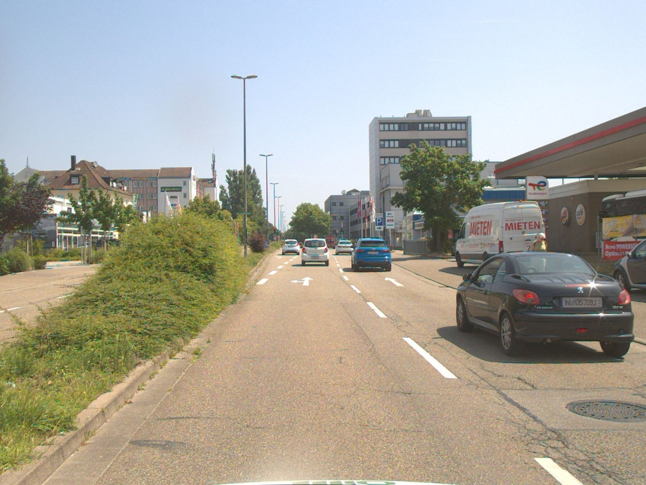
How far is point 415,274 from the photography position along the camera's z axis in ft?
93.5

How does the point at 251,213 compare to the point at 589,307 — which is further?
the point at 251,213

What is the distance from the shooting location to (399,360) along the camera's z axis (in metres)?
8.44

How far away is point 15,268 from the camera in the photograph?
33411 mm

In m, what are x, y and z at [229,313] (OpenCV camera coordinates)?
(-1.94, 1.40, 13.49)

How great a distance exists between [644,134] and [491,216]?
6.80m

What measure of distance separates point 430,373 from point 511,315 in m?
2.05

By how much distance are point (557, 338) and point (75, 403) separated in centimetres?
547

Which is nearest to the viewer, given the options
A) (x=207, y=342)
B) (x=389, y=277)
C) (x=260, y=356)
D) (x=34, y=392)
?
(x=34, y=392)

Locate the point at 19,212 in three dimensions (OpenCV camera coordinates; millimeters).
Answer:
(-14563, -1350, 30964)

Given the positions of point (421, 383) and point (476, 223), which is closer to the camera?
point (421, 383)

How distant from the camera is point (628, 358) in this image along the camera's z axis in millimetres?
8595

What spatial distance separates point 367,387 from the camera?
269 inches

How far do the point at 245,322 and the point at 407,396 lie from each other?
5.99m

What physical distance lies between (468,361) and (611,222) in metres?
19.2

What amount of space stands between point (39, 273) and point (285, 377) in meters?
30.4

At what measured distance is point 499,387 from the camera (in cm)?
693

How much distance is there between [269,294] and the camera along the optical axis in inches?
703

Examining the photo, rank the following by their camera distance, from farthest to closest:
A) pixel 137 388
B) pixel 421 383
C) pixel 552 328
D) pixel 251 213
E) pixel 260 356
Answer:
pixel 251 213 > pixel 260 356 > pixel 552 328 > pixel 421 383 > pixel 137 388

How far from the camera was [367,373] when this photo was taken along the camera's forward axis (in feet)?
24.8

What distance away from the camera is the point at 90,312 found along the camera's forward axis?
7.96 meters

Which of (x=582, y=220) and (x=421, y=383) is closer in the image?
(x=421, y=383)

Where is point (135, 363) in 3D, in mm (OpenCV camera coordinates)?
(-2006, 1236, 6926)
